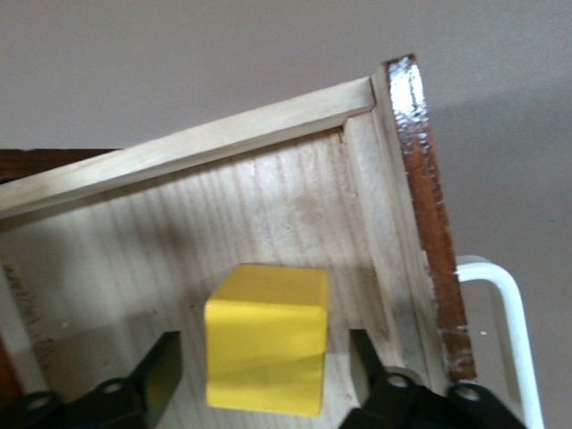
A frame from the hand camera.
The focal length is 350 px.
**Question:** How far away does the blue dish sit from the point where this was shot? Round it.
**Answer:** This photo doesn't show any blue dish.

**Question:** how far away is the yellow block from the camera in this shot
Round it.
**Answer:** Depth: 14 cm.

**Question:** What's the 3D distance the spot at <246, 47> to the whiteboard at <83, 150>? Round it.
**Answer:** There isn't a whiteboard in this view.

